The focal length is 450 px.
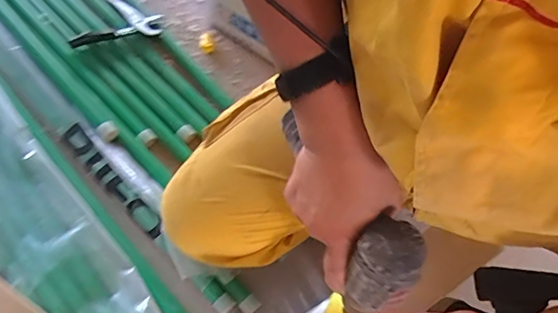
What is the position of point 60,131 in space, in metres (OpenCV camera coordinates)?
(-0.359, -0.040, 0.702)

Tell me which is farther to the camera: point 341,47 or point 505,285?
point 505,285

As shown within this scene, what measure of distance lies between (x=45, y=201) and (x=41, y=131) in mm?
144

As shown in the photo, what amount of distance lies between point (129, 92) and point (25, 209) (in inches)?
10.65

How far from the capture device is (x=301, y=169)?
0.393 m

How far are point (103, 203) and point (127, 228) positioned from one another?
5.3 centimetres

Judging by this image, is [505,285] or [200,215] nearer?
[505,285]

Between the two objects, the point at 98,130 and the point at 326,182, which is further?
the point at 98,130

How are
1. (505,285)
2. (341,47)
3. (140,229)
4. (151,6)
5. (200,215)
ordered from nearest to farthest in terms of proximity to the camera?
(341,47) < (505,285) < (200,215) < (140,229) < (151,6)

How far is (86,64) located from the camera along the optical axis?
0.776 meters

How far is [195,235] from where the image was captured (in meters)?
0.550

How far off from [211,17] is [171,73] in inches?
6.03

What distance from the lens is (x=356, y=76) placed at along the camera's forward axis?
13.17 inches

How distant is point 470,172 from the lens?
298 mm

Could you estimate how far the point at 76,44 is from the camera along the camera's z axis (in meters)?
0.782

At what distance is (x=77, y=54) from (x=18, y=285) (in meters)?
0.418

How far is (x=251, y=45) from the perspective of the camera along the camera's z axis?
846mm

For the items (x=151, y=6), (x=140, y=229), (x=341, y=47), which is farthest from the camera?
(x=151, y=6)

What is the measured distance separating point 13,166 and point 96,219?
166 mm

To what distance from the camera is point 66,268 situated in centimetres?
58.6

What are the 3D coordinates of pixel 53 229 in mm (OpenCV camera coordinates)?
(-326, 105, 608)

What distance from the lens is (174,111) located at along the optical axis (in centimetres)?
77.5

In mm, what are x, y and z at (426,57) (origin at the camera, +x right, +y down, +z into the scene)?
(76, -51, 246)
